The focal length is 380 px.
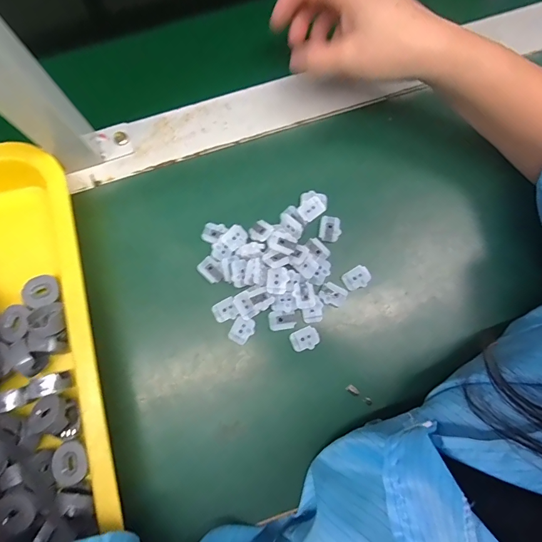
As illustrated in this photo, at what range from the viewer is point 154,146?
1.085ft

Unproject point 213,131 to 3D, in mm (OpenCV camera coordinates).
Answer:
(-51, -124, 334)

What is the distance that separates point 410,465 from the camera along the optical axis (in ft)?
0.631

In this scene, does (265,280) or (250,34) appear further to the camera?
(250,34)

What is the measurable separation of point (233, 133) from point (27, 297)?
21.5 centimetres

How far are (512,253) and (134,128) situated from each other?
35.0 cm

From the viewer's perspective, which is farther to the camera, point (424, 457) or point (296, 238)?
point (296, 238)

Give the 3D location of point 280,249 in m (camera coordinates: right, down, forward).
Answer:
(0.007, -0.017, 0.303)

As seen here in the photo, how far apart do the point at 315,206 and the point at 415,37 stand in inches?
5.26

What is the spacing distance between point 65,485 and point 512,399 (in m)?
0.296

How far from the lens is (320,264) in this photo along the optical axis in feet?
1.004

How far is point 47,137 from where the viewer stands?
28.0cm

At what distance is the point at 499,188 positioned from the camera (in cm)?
32.6

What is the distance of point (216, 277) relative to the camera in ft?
1.010

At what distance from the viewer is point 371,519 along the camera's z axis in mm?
208

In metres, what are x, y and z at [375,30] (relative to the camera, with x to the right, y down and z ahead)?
(0.072, -0.166, 0.259)

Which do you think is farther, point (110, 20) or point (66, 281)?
point (110, 20)

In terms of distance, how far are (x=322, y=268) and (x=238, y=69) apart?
0.243 meters

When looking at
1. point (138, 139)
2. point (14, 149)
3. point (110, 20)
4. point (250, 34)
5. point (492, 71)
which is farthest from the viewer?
point (110, 20)

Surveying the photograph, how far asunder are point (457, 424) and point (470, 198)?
0.205 m

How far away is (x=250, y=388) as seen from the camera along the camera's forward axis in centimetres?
40.7

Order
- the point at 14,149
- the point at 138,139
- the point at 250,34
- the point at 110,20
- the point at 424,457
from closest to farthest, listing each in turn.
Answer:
the point at 424,457
the point at 14,149
the point at 138,139
the point at 250,34
the point at 110,20

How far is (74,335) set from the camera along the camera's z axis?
0.881 feet
